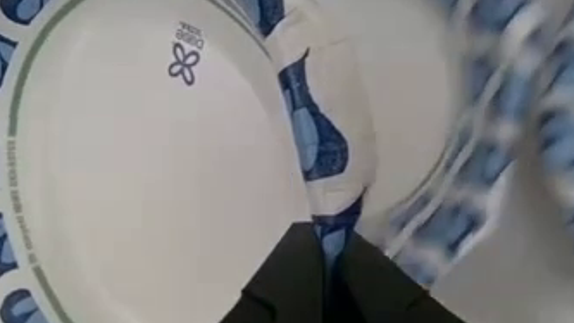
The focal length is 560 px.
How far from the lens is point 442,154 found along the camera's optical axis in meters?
0.255

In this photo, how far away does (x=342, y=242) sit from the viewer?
95 mm

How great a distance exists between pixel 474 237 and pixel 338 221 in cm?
13.4

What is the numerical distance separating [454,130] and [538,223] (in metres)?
0.053

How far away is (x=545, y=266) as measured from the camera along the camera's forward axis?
0.244 m

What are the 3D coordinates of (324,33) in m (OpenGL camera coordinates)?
(0.007, 0.025, -0.109)

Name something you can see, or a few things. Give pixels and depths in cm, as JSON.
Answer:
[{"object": "blue-patterned bowl", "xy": [114, 118], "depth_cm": 16.3}]

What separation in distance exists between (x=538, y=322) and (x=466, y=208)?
6.0 cm

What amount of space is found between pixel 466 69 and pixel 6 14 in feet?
0.601

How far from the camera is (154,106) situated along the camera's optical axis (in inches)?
6.20

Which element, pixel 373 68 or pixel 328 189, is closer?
pixel 328 189

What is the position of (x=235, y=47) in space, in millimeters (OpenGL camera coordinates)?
(-14, 29, -143)

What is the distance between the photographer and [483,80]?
0.240 meters

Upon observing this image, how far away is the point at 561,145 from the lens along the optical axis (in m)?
0.206

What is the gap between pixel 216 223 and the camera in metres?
0.155

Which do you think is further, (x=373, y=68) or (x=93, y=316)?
(x=373, y=68)

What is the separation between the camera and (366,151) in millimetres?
107

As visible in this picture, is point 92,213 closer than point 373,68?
Yes
